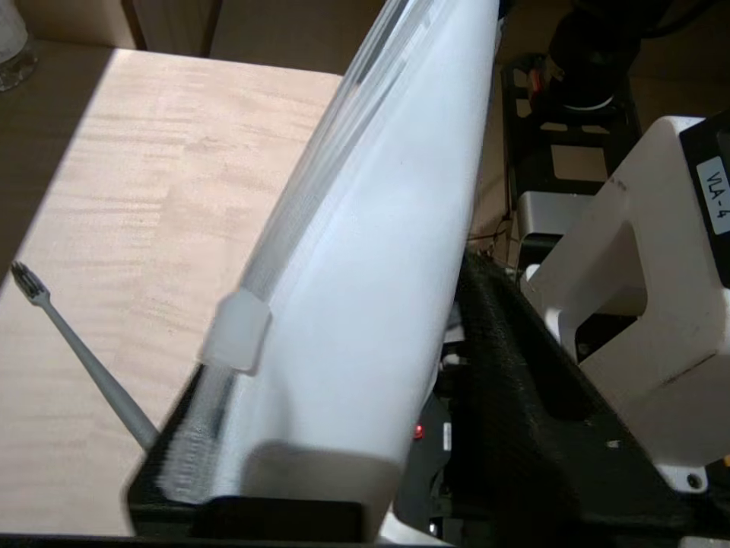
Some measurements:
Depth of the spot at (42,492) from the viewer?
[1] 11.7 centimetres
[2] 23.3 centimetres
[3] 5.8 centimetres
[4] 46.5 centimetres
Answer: 2
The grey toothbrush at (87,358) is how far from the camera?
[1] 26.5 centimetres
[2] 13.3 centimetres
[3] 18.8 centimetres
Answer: 1
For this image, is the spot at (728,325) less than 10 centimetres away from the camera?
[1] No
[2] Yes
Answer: 1
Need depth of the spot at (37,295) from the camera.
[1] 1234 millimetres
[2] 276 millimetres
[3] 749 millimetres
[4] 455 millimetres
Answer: 2
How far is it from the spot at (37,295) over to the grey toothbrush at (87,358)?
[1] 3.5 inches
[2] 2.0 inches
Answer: 2
